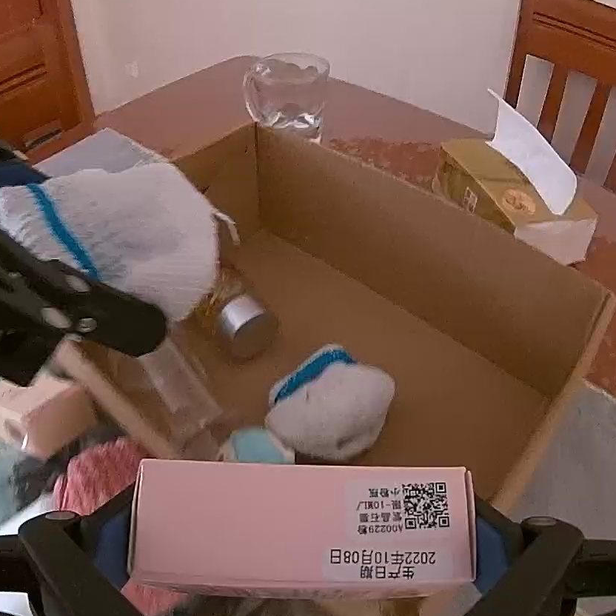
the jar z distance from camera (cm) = 35
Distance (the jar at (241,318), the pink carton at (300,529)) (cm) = 25
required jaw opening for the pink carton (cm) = 3
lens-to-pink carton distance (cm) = 11
